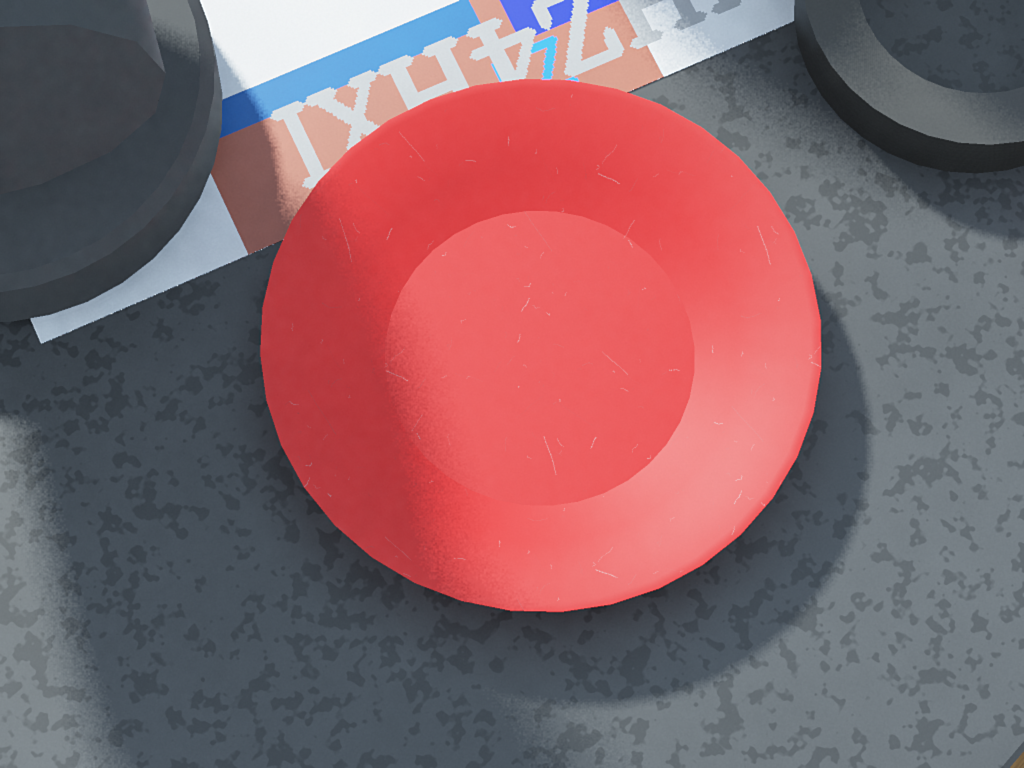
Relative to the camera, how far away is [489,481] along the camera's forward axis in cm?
82.2

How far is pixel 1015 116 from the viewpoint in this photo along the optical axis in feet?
2.75

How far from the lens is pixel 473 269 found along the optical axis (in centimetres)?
84.2

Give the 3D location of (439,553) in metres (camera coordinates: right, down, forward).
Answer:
(-0.022, 0.050, 0.801)

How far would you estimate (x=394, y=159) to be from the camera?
837 millimetres

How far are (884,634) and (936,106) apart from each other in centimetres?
16.5

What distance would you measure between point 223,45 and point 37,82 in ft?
0.54

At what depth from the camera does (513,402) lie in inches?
32.65

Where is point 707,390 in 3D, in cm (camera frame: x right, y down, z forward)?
(6.0, 0.2, 82.9)

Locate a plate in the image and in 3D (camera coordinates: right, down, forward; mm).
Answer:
[540,345], at (9, -12, 835)

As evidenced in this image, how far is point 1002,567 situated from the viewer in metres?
0.82

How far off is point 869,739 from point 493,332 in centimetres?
16.9

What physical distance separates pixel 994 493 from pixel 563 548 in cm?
13.5

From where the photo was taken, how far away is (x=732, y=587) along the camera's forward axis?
32.17 inches

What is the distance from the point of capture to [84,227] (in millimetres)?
811
